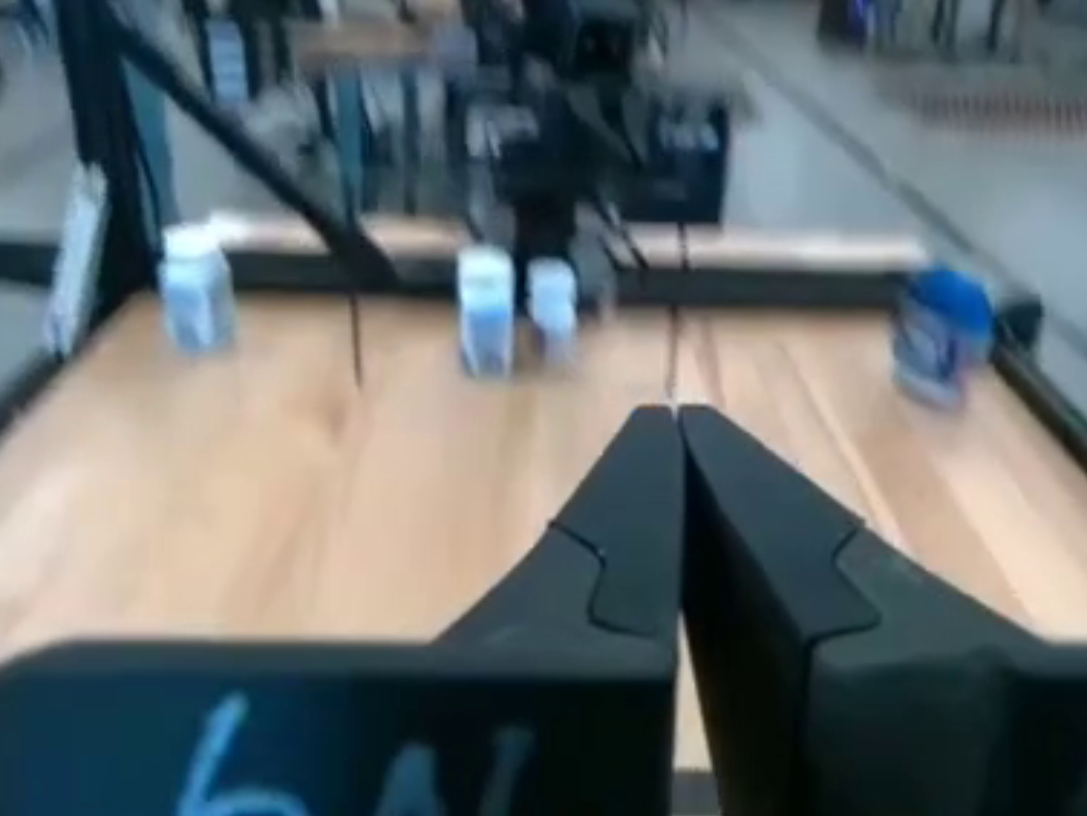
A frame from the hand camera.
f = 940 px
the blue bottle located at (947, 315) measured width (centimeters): 6.8
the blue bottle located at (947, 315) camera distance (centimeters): 67.8
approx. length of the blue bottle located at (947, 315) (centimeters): 9.6
